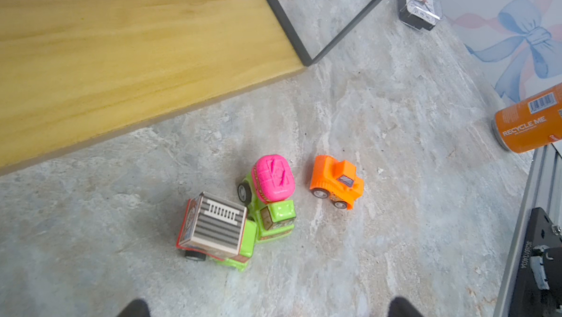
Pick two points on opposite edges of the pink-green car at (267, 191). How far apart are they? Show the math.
Physical size ≈ 5.2 cm
Endpoints: (256, 162), (285, 236)
Size in pixels = √((285 - 256)² + (236 - 162)²) = 79 px
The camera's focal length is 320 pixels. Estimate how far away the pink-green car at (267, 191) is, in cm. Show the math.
Distance = focal length · physical size / size in pixels = 320 · 5.2 / 79 = 21.1 cm
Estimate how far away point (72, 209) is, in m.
0.174
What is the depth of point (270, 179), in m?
0.206
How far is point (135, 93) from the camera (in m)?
0.205
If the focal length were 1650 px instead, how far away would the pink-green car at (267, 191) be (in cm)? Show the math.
Distance = focal length · physical size / size in pixels = 1650 · 5.2 / 79 = 108.6 cm
